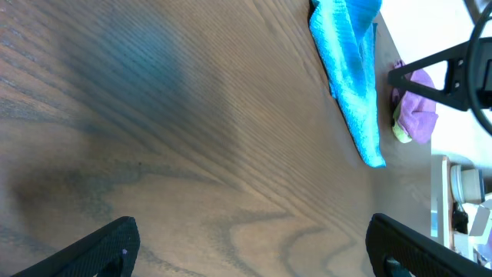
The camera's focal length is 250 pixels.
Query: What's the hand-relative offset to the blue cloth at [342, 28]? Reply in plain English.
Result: 13.2 cm to the right, 5.9 cm up and 30.9 cm forward to get there.
